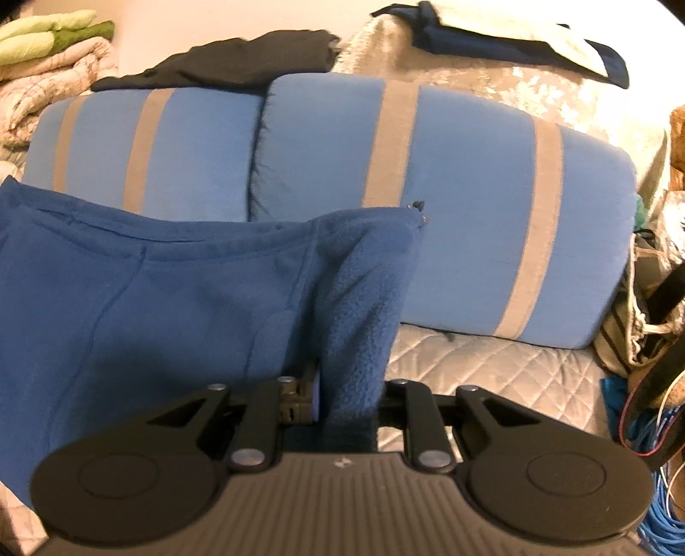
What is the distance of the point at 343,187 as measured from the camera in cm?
37.7

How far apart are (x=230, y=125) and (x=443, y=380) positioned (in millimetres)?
452

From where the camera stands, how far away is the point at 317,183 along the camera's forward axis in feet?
1.251

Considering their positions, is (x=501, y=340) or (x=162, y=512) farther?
(x=501, y=340)

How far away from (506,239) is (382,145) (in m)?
0.193

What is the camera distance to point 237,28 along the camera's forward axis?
523 mm

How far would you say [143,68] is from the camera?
1.916 ft

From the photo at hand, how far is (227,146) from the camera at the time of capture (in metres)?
0.401

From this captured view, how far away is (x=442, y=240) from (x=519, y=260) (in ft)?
0.355

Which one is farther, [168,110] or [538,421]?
[168,110]

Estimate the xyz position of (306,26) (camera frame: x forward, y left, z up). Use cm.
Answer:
(51.3, 7.7, 57.2)

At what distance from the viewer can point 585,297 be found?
1.190 feet

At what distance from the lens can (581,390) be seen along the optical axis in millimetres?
351

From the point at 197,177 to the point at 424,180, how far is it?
309 mm

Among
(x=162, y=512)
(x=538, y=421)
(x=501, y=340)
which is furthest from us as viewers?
(x=501, y=340)

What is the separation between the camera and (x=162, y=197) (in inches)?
15.86

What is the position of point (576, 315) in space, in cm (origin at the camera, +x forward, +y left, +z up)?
(37.7, -34.7, -3.8)

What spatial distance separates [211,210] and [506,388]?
0.460 metres

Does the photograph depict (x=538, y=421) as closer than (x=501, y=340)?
Yes

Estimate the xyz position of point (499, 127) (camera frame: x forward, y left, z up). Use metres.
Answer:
(0.328, -0.198, 0.205)

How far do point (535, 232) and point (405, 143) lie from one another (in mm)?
198

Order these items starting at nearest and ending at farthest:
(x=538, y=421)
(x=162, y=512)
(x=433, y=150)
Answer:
(x=162, y=512) → (x=538, y=421) → (x=433, y=150)

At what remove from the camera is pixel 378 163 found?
1.184ft
